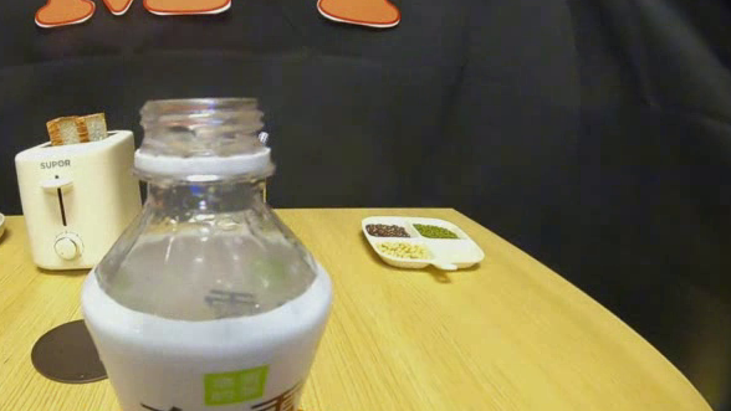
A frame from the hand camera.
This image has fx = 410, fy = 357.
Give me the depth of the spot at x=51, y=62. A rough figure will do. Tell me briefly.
Estimated at 51 centimeters.
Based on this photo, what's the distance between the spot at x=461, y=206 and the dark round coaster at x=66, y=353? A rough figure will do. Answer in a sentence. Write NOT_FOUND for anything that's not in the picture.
I get 70 centimeters.
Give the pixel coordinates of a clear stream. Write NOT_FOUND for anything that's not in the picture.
NOT_FOUND
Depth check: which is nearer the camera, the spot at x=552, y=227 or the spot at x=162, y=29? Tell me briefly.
Looks like the spot at x=162, y=29.
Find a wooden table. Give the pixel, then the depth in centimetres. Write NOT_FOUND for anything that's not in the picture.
x=526, y=371, 29 centimeters
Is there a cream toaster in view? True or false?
true
